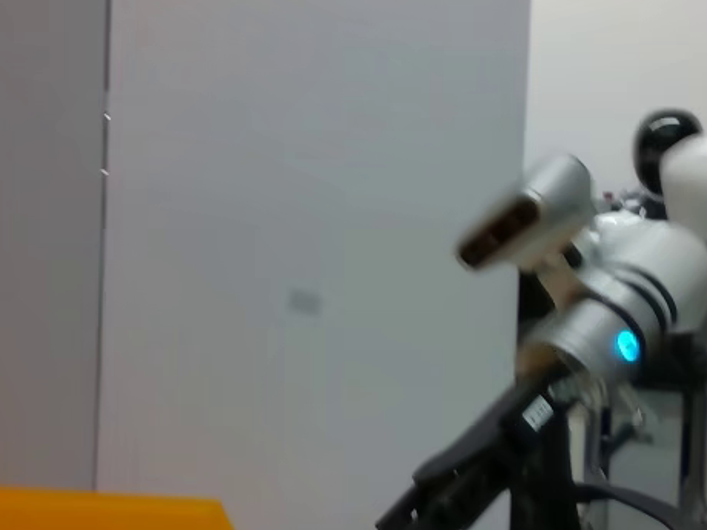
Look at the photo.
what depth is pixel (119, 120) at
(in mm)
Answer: That's 911 mm.
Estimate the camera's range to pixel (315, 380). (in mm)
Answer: The camera is 887 mm from pixel (315, 380).
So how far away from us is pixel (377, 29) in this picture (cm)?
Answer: Approximately 89.0 cm.
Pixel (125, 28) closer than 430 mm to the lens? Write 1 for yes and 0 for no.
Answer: 0
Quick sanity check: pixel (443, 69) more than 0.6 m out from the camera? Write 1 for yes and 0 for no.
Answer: 1
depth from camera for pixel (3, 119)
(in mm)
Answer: It's about 739 mm away.
